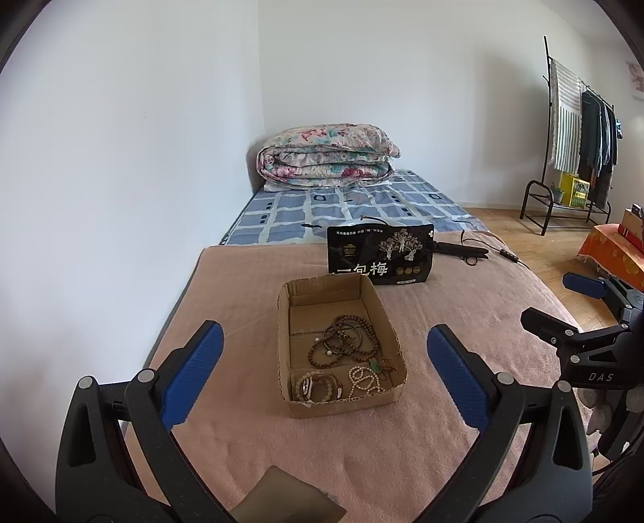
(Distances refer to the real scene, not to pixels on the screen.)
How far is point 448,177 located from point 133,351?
2.100 metres

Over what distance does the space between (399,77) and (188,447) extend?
200.7 centimetres

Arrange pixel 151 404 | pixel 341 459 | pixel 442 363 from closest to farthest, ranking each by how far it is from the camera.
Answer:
pixel 151 404
pixel 442 363
pixel 341 459

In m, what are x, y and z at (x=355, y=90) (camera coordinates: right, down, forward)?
(0.221, -1.101, 1.409)

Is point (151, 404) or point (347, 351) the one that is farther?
point (347, 351)

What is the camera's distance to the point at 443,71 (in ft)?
4.222

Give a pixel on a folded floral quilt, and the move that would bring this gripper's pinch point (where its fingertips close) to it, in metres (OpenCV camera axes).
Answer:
(326, 155), offset (0.020, -0.536, 1.070)

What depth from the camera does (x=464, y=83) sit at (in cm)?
132.2

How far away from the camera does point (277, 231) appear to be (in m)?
0.840

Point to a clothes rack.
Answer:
(580, 133)

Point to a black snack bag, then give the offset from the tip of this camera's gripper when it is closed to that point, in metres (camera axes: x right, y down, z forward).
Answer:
[380, 260], offset (0.127, -0.021, 0.403)

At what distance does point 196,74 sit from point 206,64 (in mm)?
102

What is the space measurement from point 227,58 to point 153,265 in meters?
0.899

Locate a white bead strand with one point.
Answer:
(364, 380)

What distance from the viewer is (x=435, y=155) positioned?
1.642 metres

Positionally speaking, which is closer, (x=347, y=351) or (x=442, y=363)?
(x=442, y=363)

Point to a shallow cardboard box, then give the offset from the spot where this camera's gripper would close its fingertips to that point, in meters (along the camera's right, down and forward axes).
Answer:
[384,318], offset (0.103, 0.072, 0.263)

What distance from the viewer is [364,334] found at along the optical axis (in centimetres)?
43.0

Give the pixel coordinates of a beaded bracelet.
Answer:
(314, 386)

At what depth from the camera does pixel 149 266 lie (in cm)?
42.9

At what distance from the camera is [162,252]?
48.3 cm

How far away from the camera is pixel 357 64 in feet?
4.280

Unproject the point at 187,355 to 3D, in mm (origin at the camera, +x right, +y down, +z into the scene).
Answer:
(-48, 36, 74)
